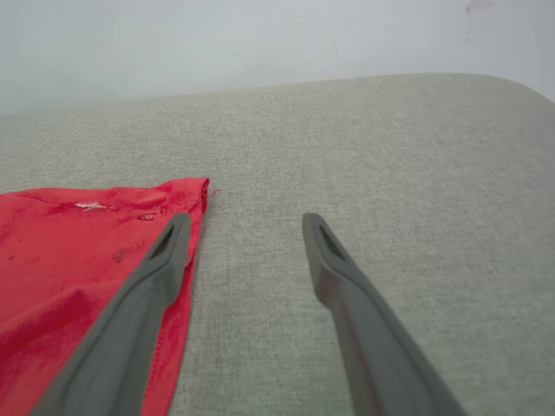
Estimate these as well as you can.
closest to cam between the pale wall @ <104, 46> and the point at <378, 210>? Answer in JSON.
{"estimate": "point at <378, 210>"}

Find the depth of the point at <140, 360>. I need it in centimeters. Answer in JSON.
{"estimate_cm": 6.2}

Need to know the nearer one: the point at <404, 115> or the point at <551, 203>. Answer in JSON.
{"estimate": "point at <551, 203>"}

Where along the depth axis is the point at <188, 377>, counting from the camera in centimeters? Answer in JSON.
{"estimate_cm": 12.1}

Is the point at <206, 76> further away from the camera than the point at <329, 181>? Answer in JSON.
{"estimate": true}

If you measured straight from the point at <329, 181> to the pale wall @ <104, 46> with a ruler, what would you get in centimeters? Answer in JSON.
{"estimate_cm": 44.2}

